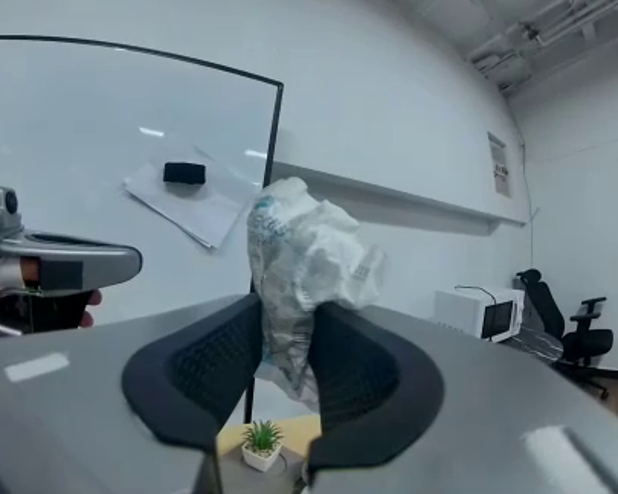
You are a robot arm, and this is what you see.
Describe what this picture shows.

A gripper with black fingers holds a crumpled white bag in a room with a whiteboard, a small potted plant, a white appliance and a black office chair.

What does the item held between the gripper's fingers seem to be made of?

Thin, crinkled plastic

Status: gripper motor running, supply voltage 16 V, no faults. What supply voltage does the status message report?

The reported supply voltage is 16 V.

How far does the crumpled white wrap at (301, 246) lie from the point of view of this shot?

9.7 cm

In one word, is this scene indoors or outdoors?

Indoors

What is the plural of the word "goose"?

Geese

